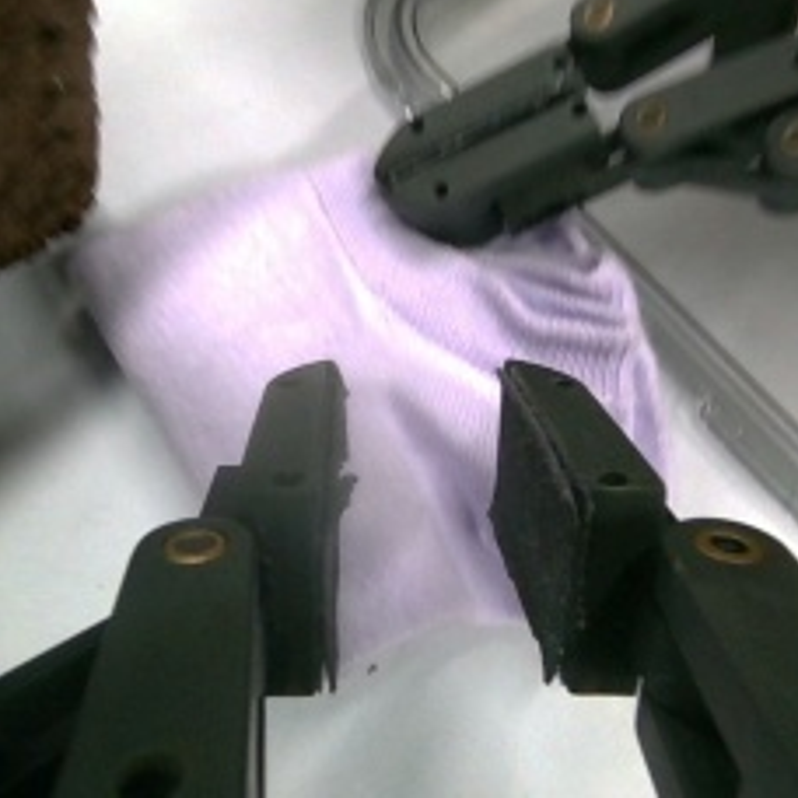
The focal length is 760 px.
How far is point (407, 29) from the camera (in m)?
0.183
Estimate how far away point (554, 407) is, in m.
0.083
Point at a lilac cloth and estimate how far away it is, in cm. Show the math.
Location: (278, 278)
Opposite edges: (317, 168), (466, 617)
Span in pixels = sqrt((466 - 317)^2 + (617 - 168)^2) = 473 px
Physical span: about 7.8 cm
Depth = focal length * physical span / span in pixels = 760 * 7.8 / 473 = 12.5 cm
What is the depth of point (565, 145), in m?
0.129
